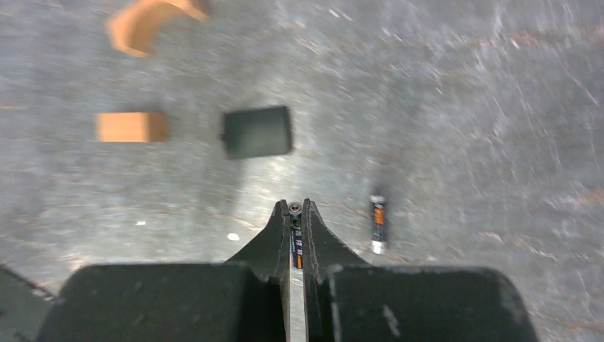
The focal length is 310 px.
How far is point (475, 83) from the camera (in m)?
0.201
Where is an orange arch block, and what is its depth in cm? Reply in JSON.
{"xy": [134, 24], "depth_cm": 24.7}
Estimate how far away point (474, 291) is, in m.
0.032
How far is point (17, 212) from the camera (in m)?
0.340
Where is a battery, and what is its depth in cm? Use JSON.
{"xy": [376, 199], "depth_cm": 22.0}
